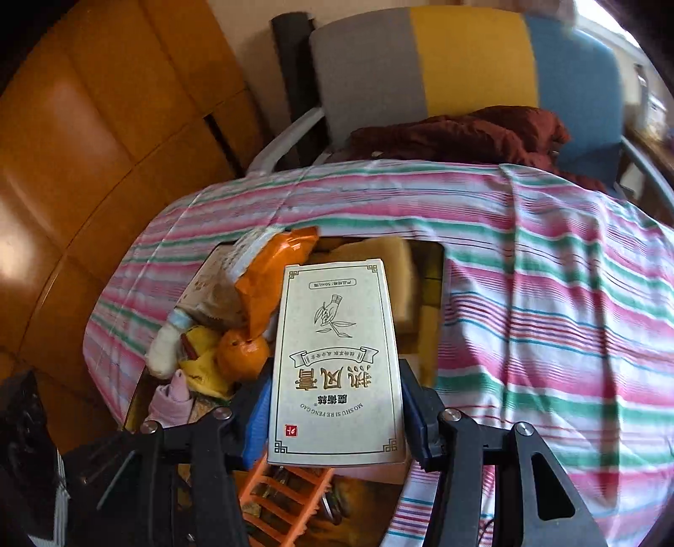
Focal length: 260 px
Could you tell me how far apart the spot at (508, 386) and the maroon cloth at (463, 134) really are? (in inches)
Taking depth into account, the spot at (508, 386) and the maroon cloth at (463, 134) are 19.6 inches apart.
